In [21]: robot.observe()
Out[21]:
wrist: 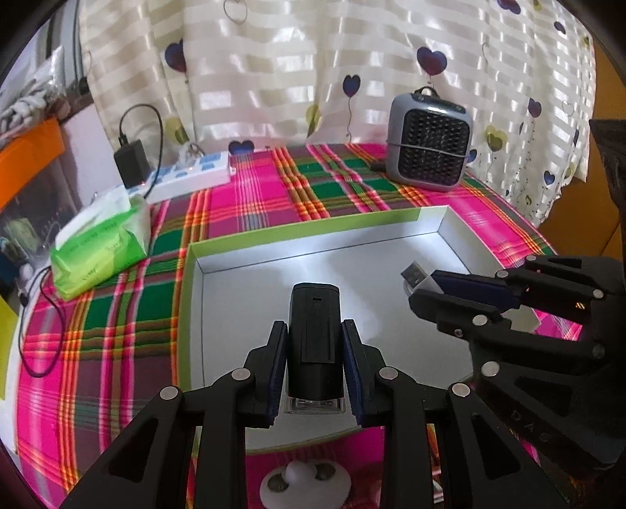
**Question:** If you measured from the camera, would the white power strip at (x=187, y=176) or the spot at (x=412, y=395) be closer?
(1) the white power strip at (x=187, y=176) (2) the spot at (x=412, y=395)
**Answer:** 2

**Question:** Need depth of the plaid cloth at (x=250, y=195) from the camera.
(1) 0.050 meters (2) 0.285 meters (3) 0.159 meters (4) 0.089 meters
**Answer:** 2

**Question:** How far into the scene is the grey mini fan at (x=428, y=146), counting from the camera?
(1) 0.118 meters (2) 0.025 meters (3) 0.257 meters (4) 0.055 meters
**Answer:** 3

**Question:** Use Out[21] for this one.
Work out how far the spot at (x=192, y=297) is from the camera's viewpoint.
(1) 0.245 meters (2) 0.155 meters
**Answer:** 2

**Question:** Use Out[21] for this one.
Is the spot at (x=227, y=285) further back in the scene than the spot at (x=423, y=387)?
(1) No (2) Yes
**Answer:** 2

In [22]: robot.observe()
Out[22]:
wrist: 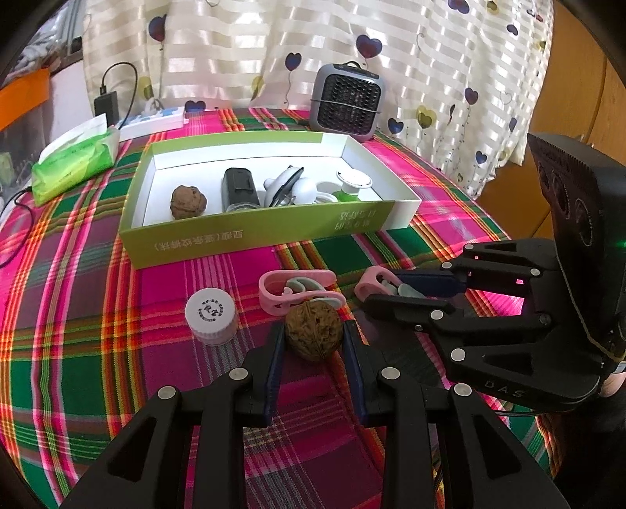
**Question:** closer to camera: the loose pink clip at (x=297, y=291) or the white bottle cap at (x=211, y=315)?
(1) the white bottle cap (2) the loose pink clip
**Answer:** 1

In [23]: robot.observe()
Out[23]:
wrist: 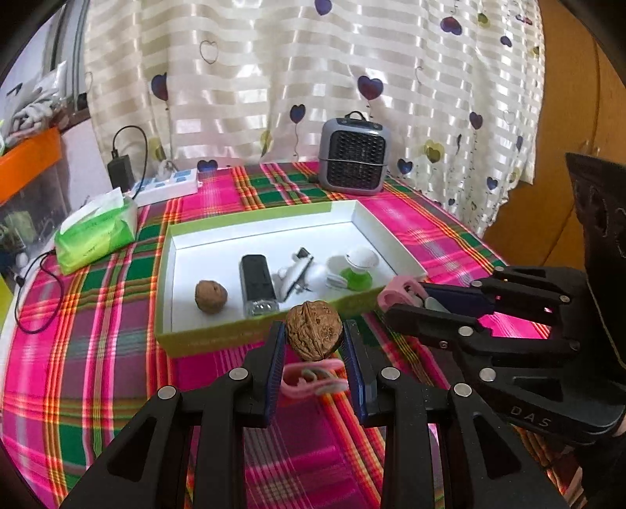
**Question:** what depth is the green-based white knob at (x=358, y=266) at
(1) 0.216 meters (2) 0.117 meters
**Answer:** 1

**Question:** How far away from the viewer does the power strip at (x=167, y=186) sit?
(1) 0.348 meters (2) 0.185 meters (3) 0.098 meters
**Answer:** 1

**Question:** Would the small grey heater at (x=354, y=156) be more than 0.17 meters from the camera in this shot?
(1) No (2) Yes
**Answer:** 2

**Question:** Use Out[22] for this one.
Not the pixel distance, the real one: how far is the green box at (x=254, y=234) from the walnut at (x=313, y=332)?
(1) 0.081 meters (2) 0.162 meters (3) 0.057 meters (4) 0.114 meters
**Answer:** 1

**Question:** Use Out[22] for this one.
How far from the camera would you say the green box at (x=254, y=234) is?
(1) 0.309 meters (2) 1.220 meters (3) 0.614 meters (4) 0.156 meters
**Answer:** 4

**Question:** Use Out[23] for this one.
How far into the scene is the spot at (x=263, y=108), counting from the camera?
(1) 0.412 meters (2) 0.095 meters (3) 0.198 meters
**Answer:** 1

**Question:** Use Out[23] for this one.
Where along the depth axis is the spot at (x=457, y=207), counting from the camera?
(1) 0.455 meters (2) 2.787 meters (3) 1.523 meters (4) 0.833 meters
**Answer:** 4

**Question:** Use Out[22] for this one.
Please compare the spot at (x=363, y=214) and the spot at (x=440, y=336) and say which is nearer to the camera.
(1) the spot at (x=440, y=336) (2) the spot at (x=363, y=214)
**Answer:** 1

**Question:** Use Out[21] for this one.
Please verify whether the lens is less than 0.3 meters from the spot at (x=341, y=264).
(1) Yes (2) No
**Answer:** 1

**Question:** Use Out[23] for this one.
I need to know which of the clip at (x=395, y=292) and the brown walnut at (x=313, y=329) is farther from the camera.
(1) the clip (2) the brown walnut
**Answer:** 1

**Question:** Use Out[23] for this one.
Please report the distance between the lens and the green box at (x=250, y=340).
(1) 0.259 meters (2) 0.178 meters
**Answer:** 2

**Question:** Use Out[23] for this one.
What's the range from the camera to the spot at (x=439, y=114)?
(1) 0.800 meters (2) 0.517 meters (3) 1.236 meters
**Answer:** 2

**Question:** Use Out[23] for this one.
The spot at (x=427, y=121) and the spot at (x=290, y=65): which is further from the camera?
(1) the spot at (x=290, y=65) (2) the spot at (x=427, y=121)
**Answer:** 2

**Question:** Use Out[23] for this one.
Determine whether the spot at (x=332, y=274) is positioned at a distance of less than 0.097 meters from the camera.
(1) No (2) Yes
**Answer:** 1

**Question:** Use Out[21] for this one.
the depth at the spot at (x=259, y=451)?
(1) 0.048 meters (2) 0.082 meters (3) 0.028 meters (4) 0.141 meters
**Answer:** 2

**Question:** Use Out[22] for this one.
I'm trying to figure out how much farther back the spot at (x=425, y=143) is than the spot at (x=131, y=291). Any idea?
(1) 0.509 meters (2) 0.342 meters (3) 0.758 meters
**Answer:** 1

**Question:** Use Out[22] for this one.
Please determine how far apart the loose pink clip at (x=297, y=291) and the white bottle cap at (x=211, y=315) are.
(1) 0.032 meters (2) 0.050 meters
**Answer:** 2

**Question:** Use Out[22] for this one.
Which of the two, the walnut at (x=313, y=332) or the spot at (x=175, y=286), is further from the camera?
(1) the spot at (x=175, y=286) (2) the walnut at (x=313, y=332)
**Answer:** 1

